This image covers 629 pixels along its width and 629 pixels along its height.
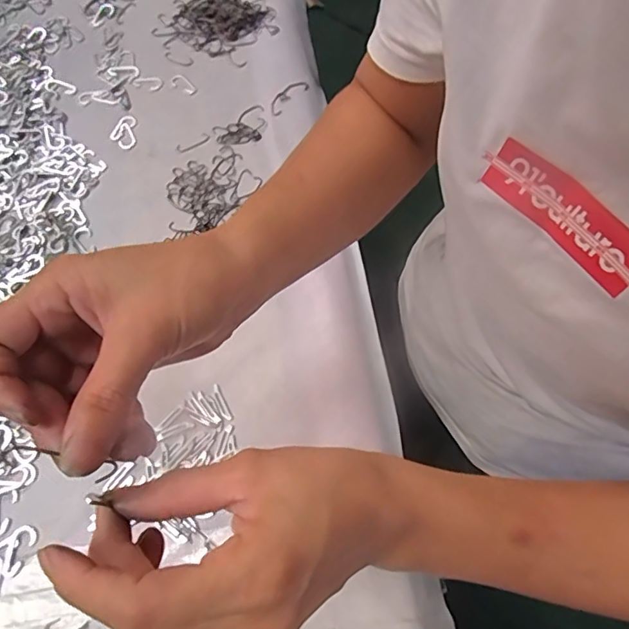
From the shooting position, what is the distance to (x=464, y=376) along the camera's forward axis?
426mm

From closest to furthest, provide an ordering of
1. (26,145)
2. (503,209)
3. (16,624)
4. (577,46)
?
(577,46) < (503,209) < (16,624) < (26,145)

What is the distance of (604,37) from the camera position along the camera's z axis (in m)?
0.18

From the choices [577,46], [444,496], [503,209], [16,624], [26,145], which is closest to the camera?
[577,46]

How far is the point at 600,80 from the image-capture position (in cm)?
18.5

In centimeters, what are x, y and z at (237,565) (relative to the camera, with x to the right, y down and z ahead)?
(-2.5, 8.3, 16.9)

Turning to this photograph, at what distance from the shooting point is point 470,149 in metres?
0.24

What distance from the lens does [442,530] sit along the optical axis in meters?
0.22

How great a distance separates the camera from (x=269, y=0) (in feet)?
2.10

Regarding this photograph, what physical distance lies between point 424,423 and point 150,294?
447 millimetres

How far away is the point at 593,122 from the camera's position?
0.19 metres

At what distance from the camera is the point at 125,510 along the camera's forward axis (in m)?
0.20

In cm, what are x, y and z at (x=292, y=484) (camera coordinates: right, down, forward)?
(-0.8, 6.5, 19.6)

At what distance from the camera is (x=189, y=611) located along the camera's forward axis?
0.532 ft

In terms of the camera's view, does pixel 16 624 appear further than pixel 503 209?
Yes

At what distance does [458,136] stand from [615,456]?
29.7cm

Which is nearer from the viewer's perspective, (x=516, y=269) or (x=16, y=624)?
(x=516, y=269)

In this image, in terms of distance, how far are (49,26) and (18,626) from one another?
2.157 ft

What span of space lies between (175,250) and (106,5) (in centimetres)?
61.4

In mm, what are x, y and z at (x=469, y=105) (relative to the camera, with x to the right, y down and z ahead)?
(70, -94, 230)

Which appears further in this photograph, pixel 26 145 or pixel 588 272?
pixel 26 145

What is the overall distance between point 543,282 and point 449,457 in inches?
14.11

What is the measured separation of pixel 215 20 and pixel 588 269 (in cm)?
59.2
